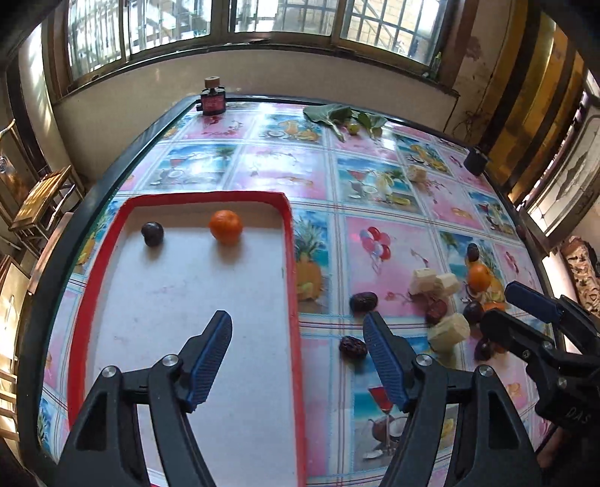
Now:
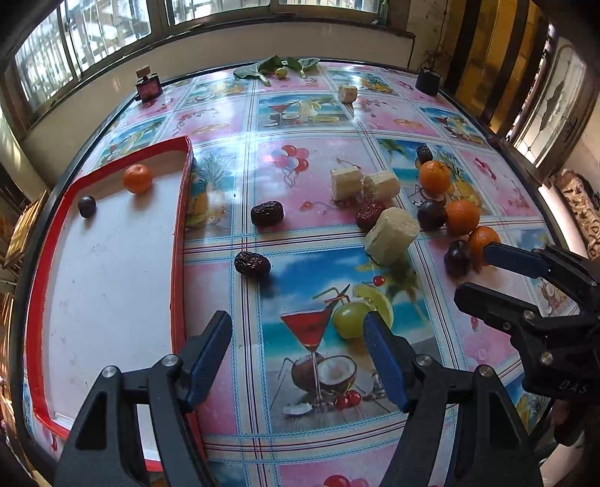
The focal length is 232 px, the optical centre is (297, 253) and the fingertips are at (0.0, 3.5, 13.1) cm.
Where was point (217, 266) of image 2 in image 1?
[318, 342]
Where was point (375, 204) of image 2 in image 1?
[441, 304]
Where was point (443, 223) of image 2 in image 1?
[480, 321]
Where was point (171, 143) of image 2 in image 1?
[266, 195]
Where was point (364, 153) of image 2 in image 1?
[430, 246]
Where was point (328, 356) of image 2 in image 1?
[396, 417]
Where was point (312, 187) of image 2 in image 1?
[393, 277]
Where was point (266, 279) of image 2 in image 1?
[360, 359]
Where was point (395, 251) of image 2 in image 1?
[450, 345]
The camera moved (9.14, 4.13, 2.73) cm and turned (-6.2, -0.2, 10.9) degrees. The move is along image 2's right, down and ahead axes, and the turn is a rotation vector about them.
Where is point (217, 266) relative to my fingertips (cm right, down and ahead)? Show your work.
Match in image 1: (318, 342)
Lens distortion: small
Corrected for the turn = (318, 342) rotated by (6.2, 0.2, -10.9) degrees = (332, 309)
Disparity in x = 332 - 217 = 115 px
Pixels from centre = 332 - 297 = 35 px
Depth = (focal length * move right - pixels from centre * move ahead) / disparity = (232 * 9.14 - 35 * 2.73) / 115 = (2120.48 - 95.55) / 115 = 2024.93 / 115 = 17.6 cm
Right of the camera ≈ -6.4 cm
Down from the camera ≈ 1.0 cm
Offset = (right, down, depth) - fingertips = (-6.4, 1.0, 17.6) - (0.0, 3.5, 13.1) = (-6.4, -2.5, 4.5) cm
Between the fingers? no
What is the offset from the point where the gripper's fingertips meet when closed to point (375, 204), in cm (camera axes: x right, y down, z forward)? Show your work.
Match in image 1: (441, 304)
Lens distortion: too large to triangulate
Estimated depth ≈ 17.7 cm
Right of the camera ≈ 6.3 cm
Down from the camera ≈ -3.9 cm
Offset = (right, down, depth) - fingertips = (6.3, -3.9, 17.7) - (0.0, 3.5, 13.1) = (6.3, -7.4, 4.6) cm
Between the fingers? no
